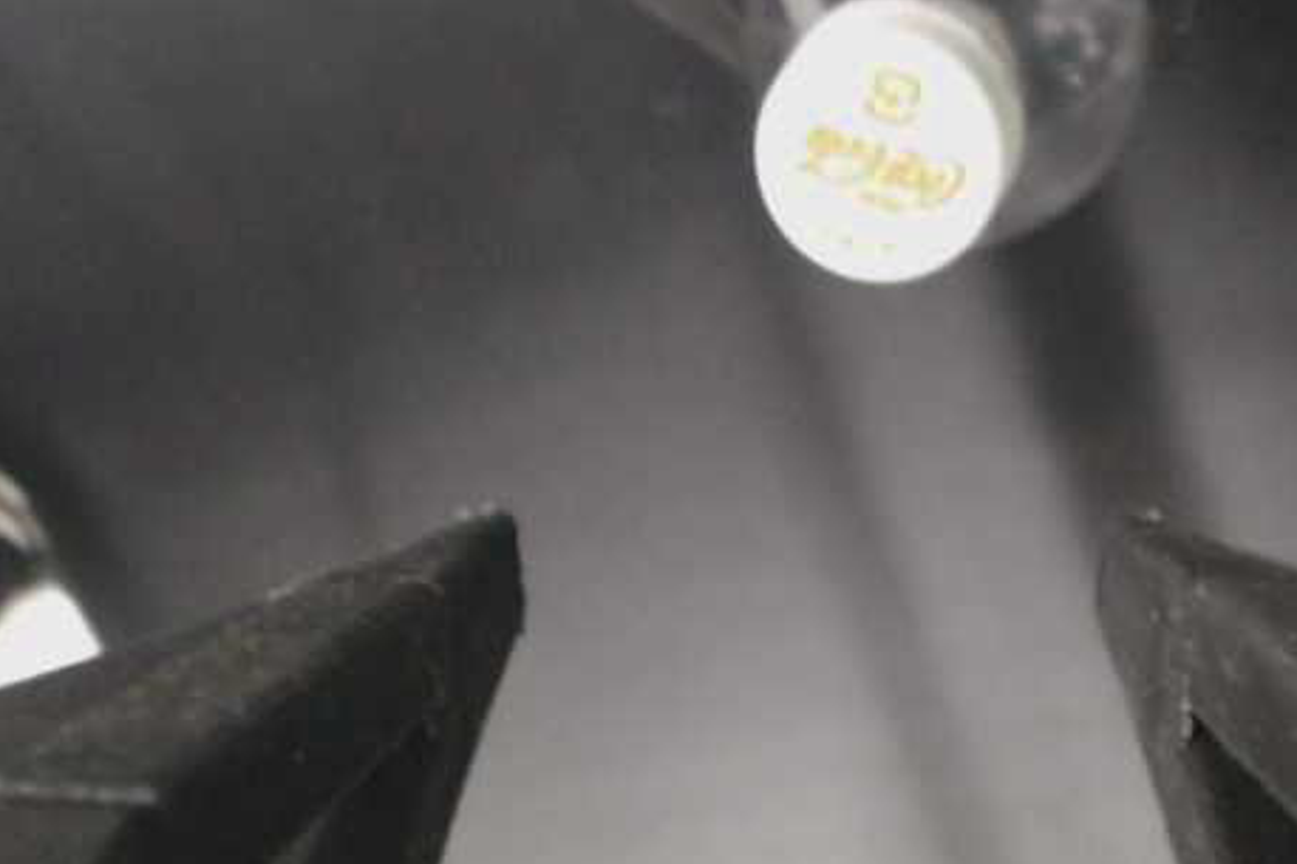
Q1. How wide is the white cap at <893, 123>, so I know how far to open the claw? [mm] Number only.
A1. 32

